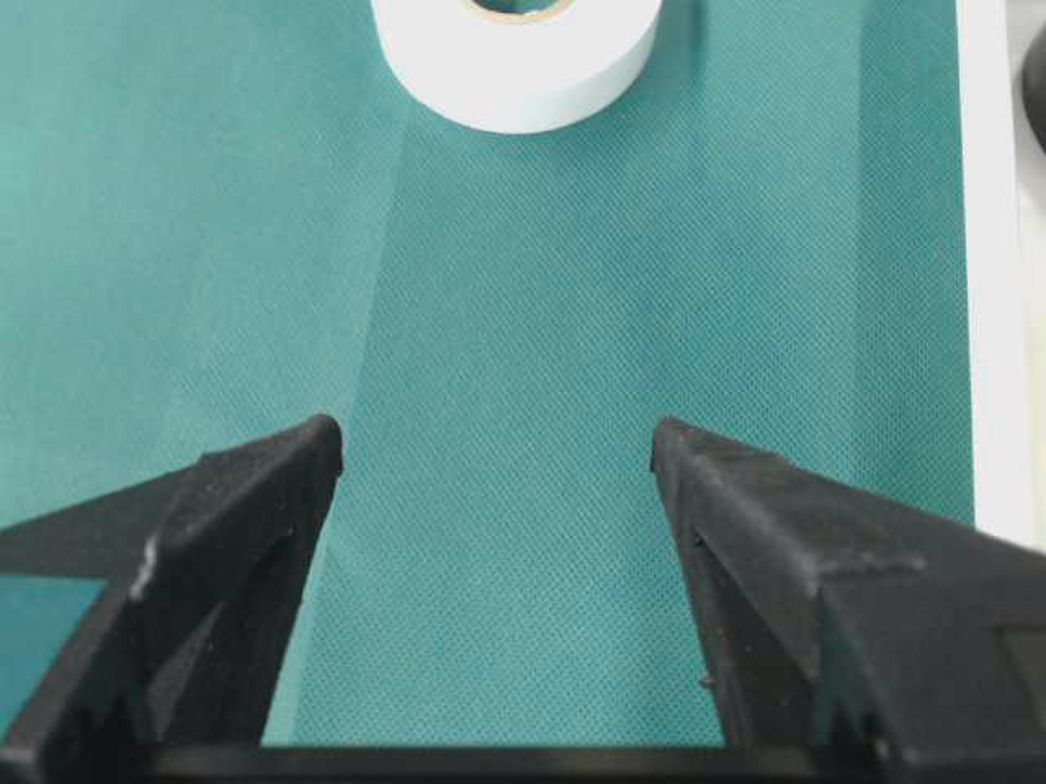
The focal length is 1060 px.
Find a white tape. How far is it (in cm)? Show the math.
Pixel: (515, 72)
Edges: (389, 66), (643, 66)
Size in the image = 643 - 389 = 254 px
Physical size ≈ 6.6 cm
Distance from the camera = focal length × physical size / size in the image = 1060 × 6.6 / 254 = 27.5 cm
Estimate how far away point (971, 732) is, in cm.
7.9
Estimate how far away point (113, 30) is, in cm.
29.0
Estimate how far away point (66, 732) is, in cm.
7.8
